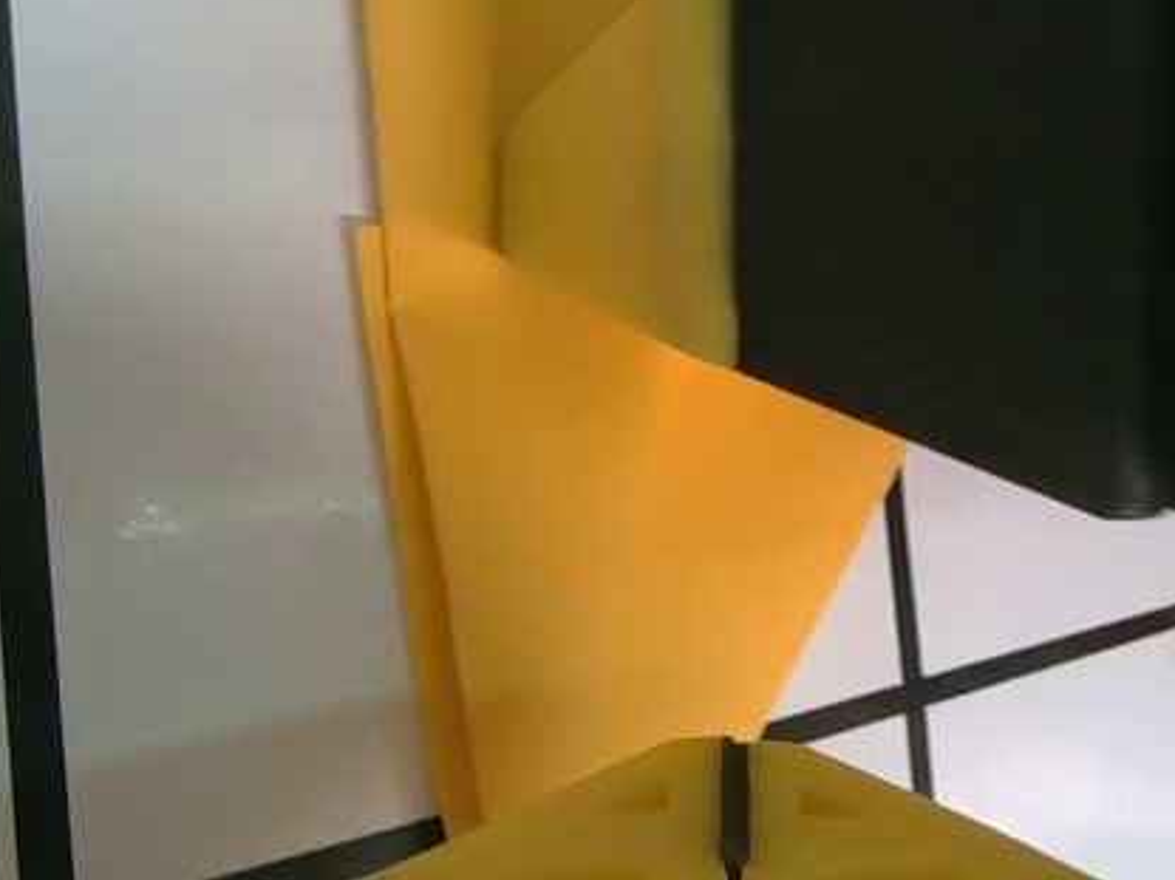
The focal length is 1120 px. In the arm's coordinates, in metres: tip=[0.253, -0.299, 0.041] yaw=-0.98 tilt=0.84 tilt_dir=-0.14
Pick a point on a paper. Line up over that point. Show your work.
Paper: pixel (584, 530)
Going straight down, the gripper lands at: (557, 742)
Error right in the image ≈ 0.003 m
Error up in the image ≈ 0.022 m
Image right, in the arm's axes = (cos(yaw), sin(yaw)) = (cos(-0.98), sin(-0.98)) = (0.557, -0.830)
Image up, in the arm's axes = (-sin(yaw), cos(yaw)) = (0.830, 0.557)
Move = error right · image right + error up · image up = 0.003 · (0.557, -0.830) + 0.022 · (0.830, 0.557) = (0.020, 0.010) m
Goal = tip + move = (0.253, -0.299) + (0.020, 0.010) = (0.273, -0.289) m
Length of the move = √(0.020² + 0.010²) = 0.022 m
Already lined up (within 0.02 m)? 0.022 ≥ 0.02, so no
